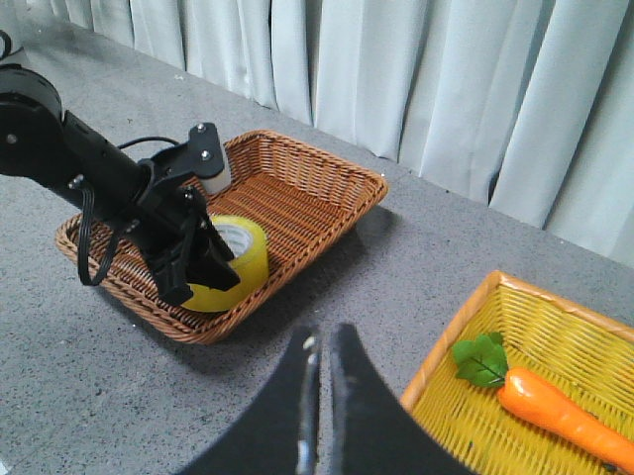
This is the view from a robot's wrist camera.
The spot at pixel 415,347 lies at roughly 50.0 cm from the camera.
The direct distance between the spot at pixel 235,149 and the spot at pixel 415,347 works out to 36.4 cm.
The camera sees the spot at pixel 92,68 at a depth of 101.3 cm.
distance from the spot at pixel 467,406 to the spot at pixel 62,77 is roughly 95.4 cm
